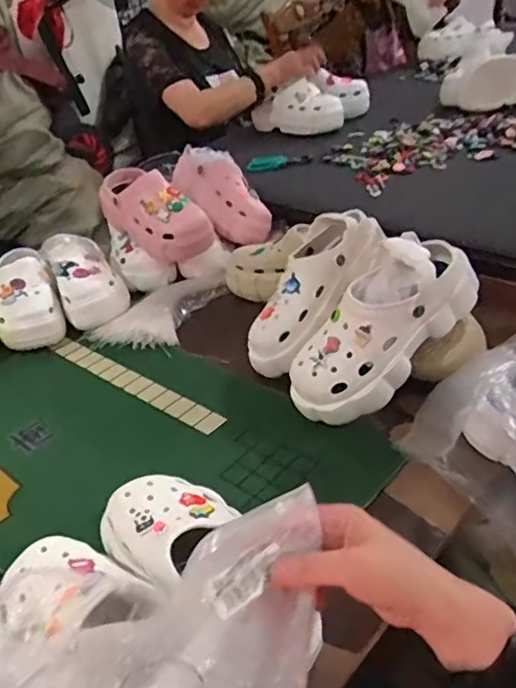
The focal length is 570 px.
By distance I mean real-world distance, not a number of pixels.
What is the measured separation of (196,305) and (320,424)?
0.450 metres

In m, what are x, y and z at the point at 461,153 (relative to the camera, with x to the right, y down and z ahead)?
(0.480, -0.440, 1.378)

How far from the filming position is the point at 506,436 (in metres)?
0.520

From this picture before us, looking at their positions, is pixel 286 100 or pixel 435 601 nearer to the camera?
pixel 435 601

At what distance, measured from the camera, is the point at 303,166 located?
130.5cm

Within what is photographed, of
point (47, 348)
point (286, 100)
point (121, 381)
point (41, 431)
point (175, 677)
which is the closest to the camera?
point (175, 677)

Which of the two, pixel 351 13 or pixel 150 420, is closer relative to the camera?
pixel 150 420

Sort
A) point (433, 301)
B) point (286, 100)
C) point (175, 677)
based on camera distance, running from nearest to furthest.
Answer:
point (175, 677) → point (433, 301) → point (286, 100)

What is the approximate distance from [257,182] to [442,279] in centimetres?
81.6

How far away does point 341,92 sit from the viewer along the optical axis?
1.708 metres

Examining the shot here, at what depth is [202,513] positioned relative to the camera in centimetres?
52.6

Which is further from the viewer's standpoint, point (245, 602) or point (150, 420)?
point (150, 420)

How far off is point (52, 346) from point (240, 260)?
36.2 cm

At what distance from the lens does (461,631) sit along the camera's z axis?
35.2cm

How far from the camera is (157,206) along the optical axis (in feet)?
3.435

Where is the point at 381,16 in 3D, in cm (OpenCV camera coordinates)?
(52.1, -134.8, 252.5)

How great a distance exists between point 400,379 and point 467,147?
0.959 meters

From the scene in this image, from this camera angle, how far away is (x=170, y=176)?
122.0 cm

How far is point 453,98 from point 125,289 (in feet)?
3.792

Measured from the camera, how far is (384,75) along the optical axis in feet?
7.905

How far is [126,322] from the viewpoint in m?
1.009

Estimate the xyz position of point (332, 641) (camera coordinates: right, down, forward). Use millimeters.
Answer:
(68, 273, 490)

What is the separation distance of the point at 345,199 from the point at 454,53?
4.263 feet
